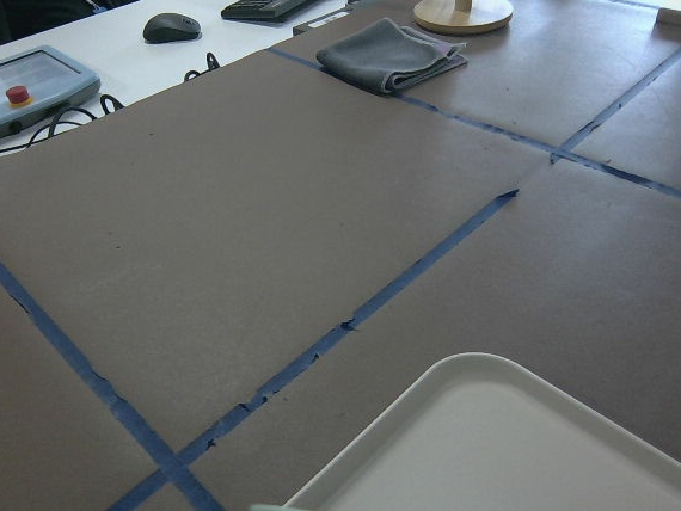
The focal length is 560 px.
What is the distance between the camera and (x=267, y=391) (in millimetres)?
309

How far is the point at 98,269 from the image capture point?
39.9 centimetres

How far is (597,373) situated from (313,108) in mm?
382

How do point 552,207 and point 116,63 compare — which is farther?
point 116,63

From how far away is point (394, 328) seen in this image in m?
0.339

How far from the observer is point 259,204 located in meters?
0.449

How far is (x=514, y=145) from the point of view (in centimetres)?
49.5

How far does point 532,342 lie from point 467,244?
95mm

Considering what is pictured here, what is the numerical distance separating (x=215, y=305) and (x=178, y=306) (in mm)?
25

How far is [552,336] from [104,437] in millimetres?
258

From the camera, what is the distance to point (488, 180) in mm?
455

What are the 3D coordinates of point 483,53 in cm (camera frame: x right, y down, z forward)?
(16.5, -23.4, 65.4)

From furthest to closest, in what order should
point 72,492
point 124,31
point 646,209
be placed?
point 124,31 → point 646,209 → point 72,492

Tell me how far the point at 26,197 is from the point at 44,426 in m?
0.254

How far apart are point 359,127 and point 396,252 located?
0.188 metres

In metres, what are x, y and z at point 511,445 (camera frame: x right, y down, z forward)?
(0.085, 0.094, 0.274)

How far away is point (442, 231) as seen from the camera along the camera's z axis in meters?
0.409

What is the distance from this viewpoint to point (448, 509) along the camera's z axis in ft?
0.826

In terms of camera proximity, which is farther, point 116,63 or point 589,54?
point 116,63

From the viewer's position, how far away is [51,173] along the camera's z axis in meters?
0.504

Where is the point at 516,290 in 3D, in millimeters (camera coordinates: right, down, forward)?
(113, 23, 358)

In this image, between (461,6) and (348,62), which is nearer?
(348,62)

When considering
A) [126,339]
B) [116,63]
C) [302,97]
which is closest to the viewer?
[126,339]
